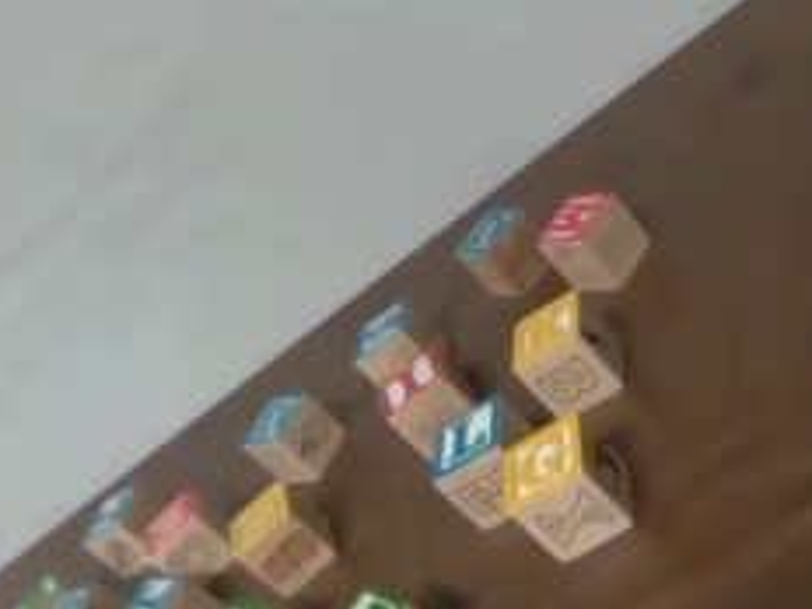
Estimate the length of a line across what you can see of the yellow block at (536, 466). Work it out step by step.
Physical size ≈ 3.0 cm
Edge pixels: (505, 485), (583, 438)
Size in the image = √((583 − 505)² + (485 − 438)²) = 91 px
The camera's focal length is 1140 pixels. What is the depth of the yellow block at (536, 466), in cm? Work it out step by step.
Distance from the camera = focal length × physical size ÷ size in the image = 1140 × 3.0 ÷ 91 = 37.6 cm
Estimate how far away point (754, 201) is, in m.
0.449
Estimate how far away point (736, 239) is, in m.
0.439
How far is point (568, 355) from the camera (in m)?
0.411
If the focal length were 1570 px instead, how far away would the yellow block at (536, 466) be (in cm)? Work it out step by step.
Distance from the camera = focal length × physical size ÷ size in the image = 1570 × 3.0 ÷ 91 = 51.8 cm
